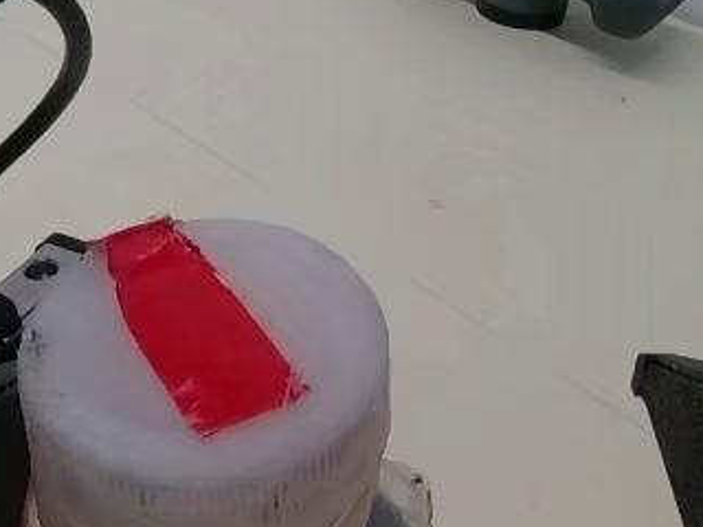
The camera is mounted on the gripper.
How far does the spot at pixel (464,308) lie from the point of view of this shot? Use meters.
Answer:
0.386m
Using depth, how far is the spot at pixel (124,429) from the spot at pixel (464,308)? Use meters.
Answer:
0.311m
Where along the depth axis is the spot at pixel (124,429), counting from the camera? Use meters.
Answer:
0.083m
